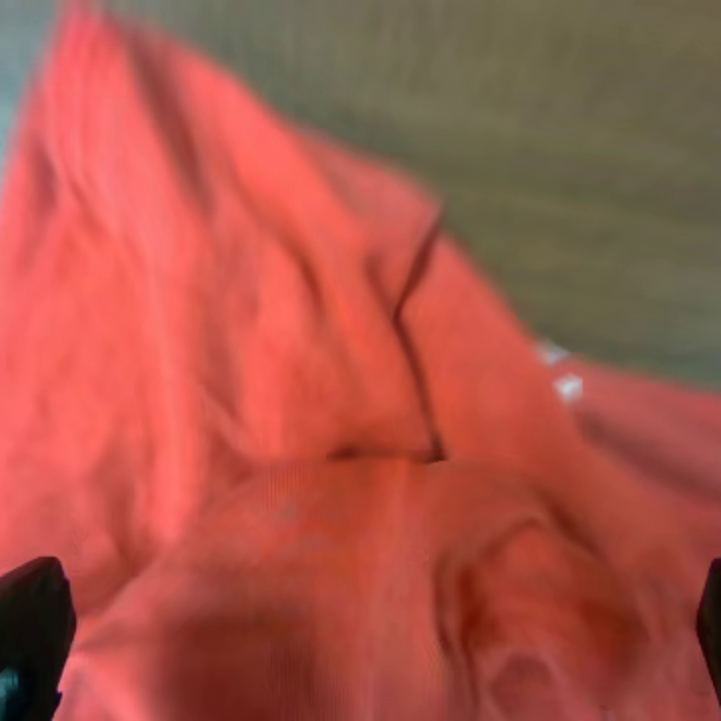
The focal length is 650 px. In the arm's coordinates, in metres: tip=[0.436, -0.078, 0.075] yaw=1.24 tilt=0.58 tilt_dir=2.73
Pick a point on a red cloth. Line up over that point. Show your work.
Red cloth: pixel (383, 517)
Spot straight below the gripper: (370, 524)
Gap right in the picture ≈ 0.003 m
Gap up in the picture ≈ 0.001 m
Picture right, in the arm's axes = (cos(yaw), sin(yaw)) = (cos(1.24), sin(1.24)) = (0.325, 0.946)
Picture up, in the arm's axes = (-sin(yaw), cos(yaw)) = (-0.946, 0.325)
Move = gap right × picture right + gap up × picture up = 0.003 × (0.325, 0.946) + 0.001 × (-0.946, 0.325) = (0.000, 0.003) m
Target = tip + move = (0.436, -0.078) + (0.000, 0.003) = (0.436, -0.075) m
Distance to move = √(0.000² + 0.003²) = 0.003 m
Already lined up (within 0.02 m)? 0.003 < 0.02, so yes
